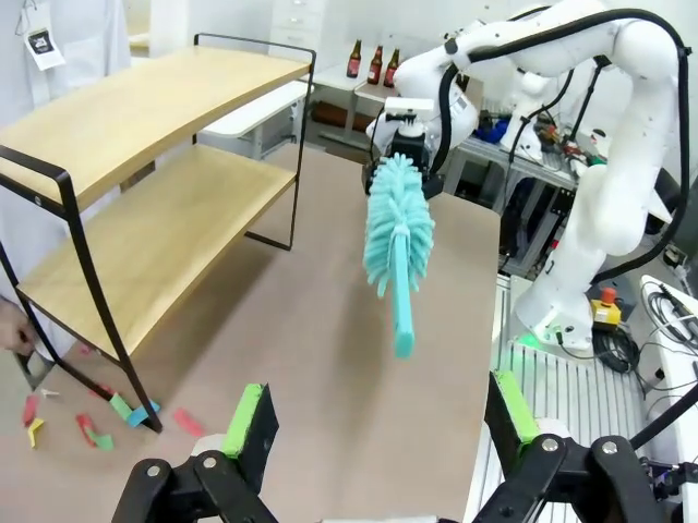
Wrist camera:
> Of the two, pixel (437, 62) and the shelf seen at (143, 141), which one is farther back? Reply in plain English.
Looks like pixel (437, 62).
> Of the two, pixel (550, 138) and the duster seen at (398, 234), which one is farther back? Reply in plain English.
Looks like pixel (550, 138).
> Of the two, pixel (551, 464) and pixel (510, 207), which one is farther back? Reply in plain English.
Looks like pixel (510, 207).
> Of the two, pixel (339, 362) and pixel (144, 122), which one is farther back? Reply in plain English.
Looks like pixel (339, 362).
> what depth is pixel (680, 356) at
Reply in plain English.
It's 735 mm away.
